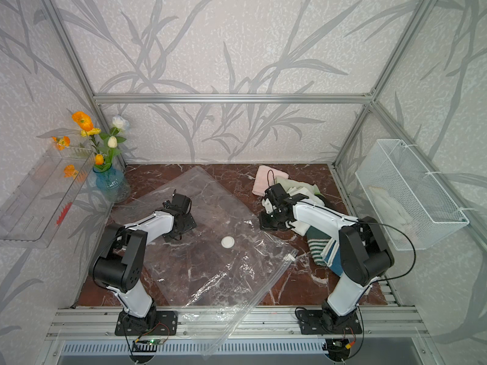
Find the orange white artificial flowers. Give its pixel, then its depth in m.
(106, 143), 0.911 m
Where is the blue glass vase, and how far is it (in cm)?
(111, 183), 98.8 cm
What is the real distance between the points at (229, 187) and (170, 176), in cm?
32.3
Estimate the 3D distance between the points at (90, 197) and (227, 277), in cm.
68.2
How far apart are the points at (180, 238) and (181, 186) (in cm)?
36.0
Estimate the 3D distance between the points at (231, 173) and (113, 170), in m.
0.569
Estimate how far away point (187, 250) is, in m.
0.923
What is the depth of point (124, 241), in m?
0.526
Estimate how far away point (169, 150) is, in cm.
121.2
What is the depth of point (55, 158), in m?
0.774
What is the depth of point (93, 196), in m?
1.006
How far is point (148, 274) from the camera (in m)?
0.854
